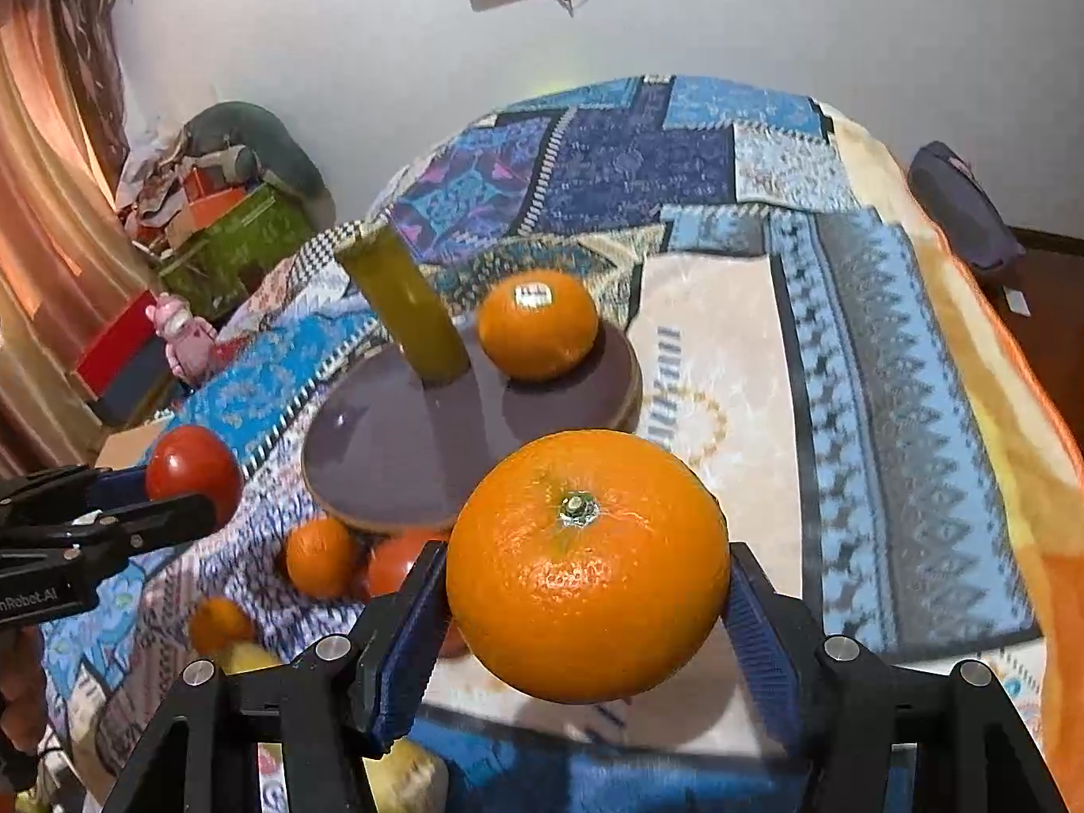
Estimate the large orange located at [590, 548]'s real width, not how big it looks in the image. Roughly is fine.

About 0.06 m.

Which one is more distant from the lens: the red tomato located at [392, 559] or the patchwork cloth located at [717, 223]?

That would be the patchwork cloth.

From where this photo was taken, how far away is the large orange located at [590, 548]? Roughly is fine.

Close to 0.09 m.

